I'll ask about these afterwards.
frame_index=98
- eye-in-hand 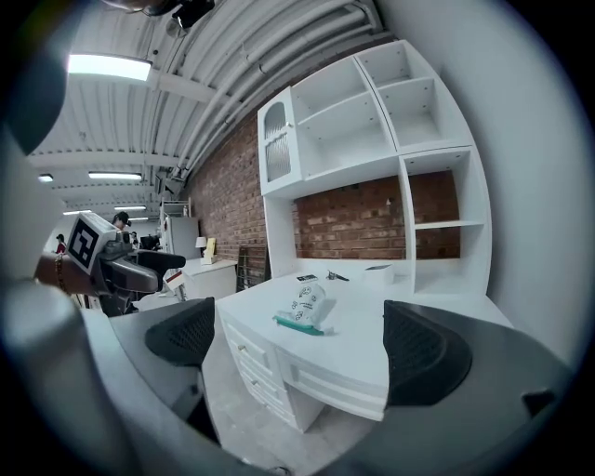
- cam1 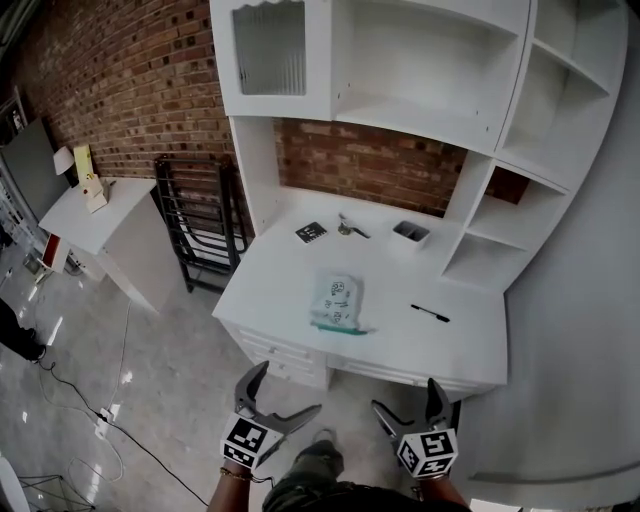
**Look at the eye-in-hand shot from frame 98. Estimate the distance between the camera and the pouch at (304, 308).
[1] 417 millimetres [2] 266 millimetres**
1

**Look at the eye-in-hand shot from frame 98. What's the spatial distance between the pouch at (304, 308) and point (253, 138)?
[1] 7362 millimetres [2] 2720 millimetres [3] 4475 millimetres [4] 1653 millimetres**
4

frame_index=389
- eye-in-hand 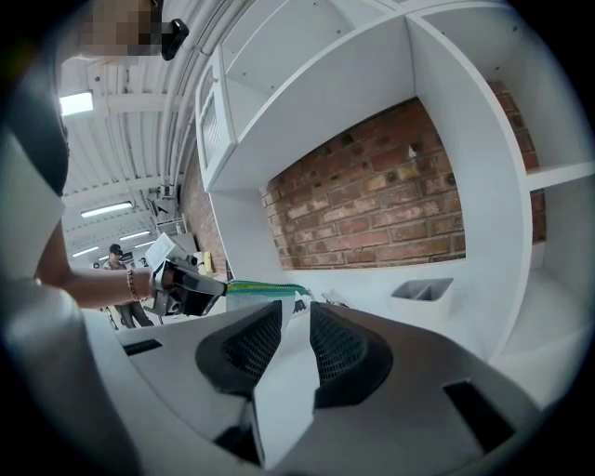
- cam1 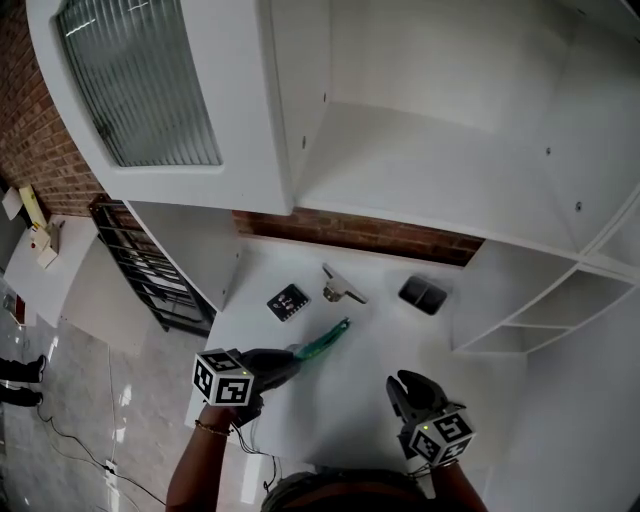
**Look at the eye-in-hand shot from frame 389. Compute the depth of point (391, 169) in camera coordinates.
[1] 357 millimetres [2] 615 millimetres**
1

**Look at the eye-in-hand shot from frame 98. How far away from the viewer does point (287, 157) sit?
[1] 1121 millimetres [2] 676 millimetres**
2

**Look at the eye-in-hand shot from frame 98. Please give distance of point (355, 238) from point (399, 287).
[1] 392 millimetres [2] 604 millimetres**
1

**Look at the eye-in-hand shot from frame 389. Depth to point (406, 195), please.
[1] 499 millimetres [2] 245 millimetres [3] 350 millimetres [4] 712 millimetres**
3

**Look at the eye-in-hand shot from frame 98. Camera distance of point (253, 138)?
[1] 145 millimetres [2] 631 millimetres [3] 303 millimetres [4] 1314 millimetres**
4

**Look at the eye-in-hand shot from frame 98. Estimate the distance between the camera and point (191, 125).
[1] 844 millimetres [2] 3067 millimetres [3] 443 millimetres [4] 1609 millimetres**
4

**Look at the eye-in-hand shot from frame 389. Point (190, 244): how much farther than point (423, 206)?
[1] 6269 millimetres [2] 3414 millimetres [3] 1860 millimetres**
3

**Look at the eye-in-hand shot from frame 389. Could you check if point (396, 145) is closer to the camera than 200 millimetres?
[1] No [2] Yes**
1

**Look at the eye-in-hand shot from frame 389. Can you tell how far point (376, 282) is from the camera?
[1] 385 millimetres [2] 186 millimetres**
1

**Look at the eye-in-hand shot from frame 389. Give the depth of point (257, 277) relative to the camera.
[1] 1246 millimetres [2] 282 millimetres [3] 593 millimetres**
3

